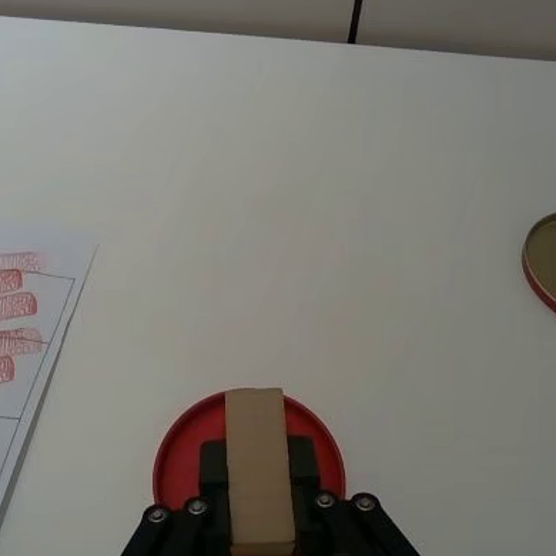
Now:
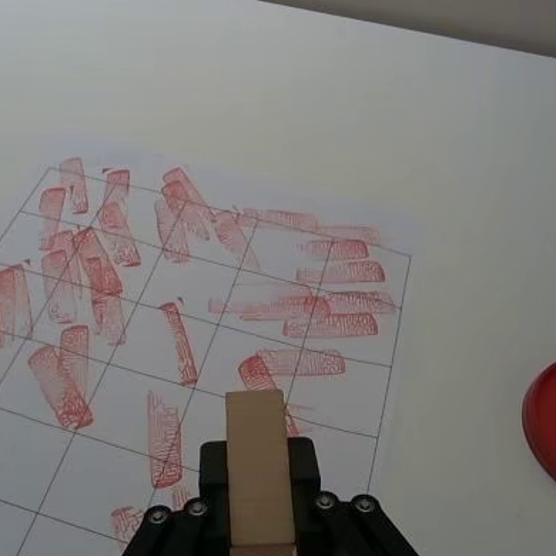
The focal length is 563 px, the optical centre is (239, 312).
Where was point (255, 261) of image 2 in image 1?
out of view
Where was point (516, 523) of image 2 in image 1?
out of view
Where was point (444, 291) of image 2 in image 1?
[105, 316]
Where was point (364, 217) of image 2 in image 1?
[25, 242]
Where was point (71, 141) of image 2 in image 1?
out of view
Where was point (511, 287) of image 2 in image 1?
[186, 300]
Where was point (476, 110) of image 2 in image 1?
[174, 104]
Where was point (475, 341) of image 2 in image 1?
[134, 372]
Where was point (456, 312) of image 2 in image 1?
[117, 340]
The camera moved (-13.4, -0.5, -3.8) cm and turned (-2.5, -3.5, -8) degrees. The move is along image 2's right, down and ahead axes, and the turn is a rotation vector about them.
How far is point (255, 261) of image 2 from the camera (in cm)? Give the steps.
In image 1: out of view, so can't triangulate
Depth ≈ 27.0 cm
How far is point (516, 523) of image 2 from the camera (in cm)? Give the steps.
In image 1: out of view, so can't triangulate
Depth ≈ 21.3 cm
